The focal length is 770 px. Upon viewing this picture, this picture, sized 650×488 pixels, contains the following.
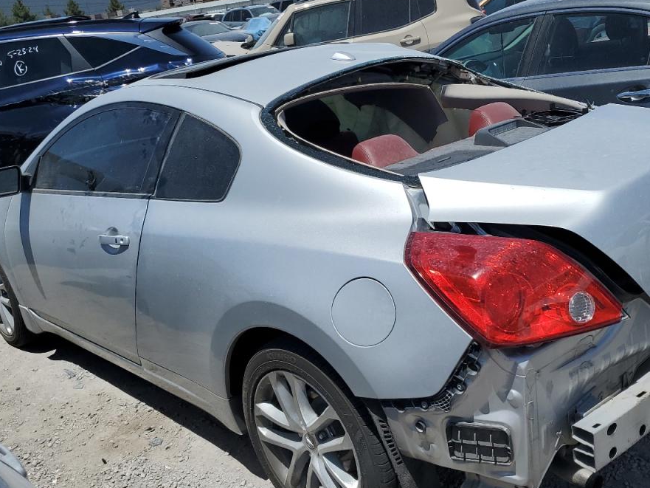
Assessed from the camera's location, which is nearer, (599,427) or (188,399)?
(599,427)

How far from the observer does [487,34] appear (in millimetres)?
5819

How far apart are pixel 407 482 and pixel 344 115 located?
1855mm

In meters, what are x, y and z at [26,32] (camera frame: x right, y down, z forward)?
(-2.87, -2.02, 7.66)

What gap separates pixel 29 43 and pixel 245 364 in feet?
19.2

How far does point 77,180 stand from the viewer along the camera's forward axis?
12.1ft

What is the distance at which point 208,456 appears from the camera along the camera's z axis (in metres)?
3.40

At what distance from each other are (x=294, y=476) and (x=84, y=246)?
1.45 metres

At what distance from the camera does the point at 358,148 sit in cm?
299

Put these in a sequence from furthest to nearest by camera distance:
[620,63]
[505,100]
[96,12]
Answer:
1. [96,12]
2. [620,63]
3. [505,100]

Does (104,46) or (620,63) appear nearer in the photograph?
(620,63)

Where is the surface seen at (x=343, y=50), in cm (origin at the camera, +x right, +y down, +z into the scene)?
(9, -88, 353)

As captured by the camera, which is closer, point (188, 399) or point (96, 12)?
point (188, 399)

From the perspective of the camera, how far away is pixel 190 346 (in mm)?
2964

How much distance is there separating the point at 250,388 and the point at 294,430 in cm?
24

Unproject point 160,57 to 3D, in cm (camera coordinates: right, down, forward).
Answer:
(-152, -173, 733)

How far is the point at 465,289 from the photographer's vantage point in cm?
208

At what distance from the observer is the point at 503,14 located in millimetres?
5607

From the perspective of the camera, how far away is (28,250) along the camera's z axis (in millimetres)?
3987

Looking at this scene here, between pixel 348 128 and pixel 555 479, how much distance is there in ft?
5.95

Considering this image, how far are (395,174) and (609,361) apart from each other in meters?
0.86

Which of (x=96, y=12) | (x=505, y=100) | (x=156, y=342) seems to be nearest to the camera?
(x=156, y=342)

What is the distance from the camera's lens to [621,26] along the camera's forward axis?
4.82 metres
